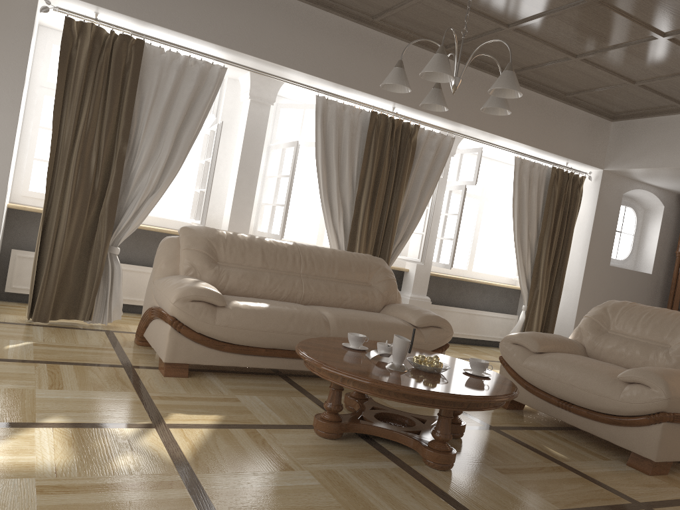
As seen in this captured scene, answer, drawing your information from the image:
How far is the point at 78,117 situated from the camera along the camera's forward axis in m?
4.29

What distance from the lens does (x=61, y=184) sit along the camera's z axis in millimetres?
4254

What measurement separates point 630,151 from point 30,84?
5977 millimetres

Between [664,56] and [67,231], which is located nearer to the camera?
[67,231]

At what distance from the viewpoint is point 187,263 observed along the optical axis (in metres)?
4.00

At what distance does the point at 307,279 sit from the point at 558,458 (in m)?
2.09

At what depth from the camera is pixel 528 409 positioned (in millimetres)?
4280

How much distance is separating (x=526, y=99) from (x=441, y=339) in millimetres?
3075

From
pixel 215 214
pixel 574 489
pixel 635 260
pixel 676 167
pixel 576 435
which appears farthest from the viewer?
pixel 635 260

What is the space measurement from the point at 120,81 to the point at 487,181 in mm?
4516

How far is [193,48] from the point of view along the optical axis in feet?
15.7

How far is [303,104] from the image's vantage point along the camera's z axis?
18.8 ft

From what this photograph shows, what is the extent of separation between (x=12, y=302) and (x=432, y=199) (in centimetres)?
398

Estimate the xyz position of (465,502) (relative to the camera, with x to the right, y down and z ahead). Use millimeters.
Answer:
(510, 1007, 2398)

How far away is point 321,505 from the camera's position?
2144 millimetres

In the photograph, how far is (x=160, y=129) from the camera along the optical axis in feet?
15.1

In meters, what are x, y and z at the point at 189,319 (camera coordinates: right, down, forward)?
(-0.88, 0.38, 3.45)

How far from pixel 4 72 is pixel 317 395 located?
2.98 metres

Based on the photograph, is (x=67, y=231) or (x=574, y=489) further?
(x=67, y=231)

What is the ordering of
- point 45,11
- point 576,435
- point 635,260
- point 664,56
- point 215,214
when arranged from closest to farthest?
point 576,435, point 45,11, point 664,56, point 215,214, point 635,260

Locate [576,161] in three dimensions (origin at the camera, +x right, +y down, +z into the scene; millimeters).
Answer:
(2627, -1038, 6554)

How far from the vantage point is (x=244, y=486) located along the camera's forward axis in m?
2.19

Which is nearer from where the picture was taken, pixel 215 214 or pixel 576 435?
pixel 576 435
